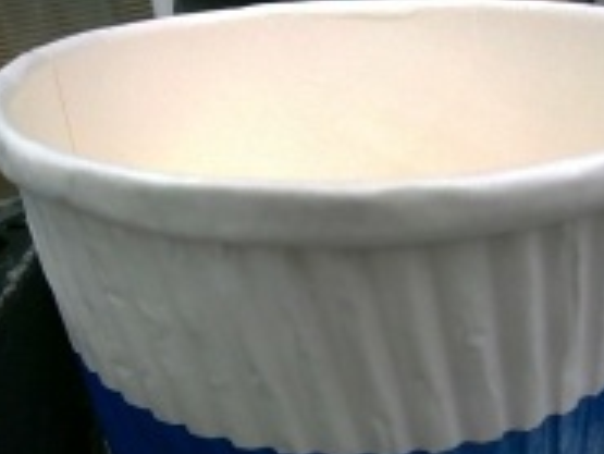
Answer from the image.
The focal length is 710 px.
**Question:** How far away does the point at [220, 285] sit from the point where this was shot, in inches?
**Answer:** 2.0 in

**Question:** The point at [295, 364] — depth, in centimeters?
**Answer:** 5.3 cm

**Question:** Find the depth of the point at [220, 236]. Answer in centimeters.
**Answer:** 4.8 cm

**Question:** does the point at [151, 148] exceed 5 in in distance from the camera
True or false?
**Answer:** false

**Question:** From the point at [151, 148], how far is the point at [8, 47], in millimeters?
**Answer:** 2619 mm

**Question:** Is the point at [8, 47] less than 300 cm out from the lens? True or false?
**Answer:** true

